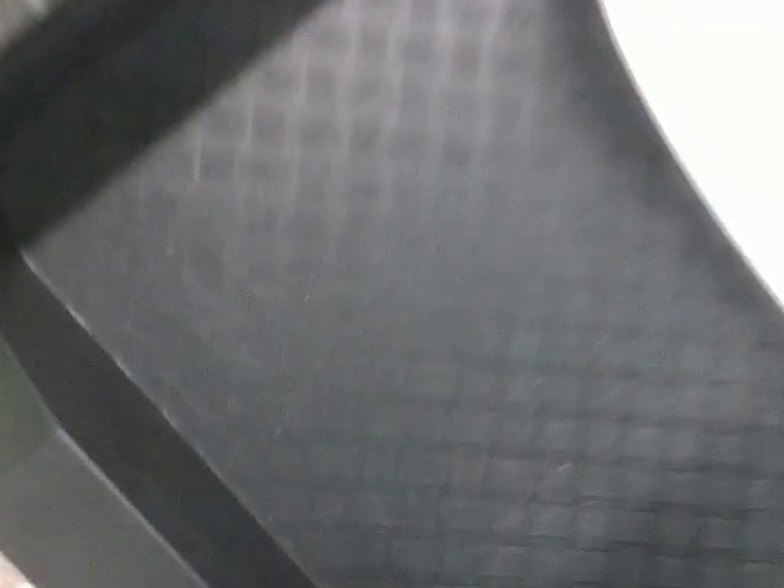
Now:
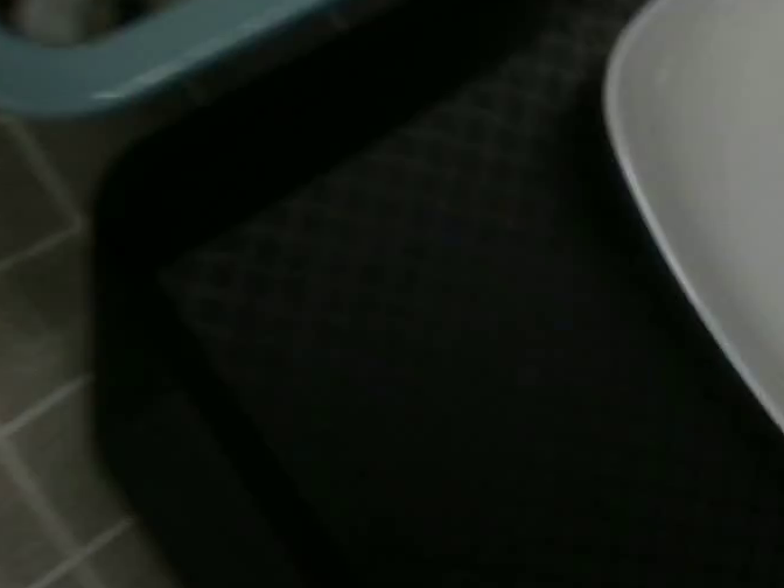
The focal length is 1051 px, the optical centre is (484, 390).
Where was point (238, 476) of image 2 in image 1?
[152, 525]
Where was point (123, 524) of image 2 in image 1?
out of view
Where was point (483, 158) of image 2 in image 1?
[445, 55]
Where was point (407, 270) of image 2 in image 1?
[358, 218]
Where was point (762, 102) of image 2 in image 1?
out of view
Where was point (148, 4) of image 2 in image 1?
out of view
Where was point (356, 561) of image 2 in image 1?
out of view
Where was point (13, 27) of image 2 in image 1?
out of view
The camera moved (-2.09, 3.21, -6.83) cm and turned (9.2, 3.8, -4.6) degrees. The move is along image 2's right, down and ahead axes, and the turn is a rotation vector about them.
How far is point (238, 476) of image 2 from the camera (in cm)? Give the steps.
Same point in image 1: (152, 525)
Lens distortion: small
Corrected for the turn = (152, 525) rotated by (-9.2, -3.8, 4.6) degrees = (44, 675)
Shift in y = 675 - 476 = 199 px
Pixels from centre = 675 - 390 = 285 px
Depth = (focal length * move down - pixels from centre * move ahead) / shift = (1051 * 3.21 - 285 * (-6.83)) / 199 = (3373.71 - (-1946.55)) / 199 = 5320.26 / 199 = 26.7 cm
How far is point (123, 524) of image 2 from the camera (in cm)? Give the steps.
Same point in image 1: out of view, so can't triangulate
Depth ≈ 28.2 cm
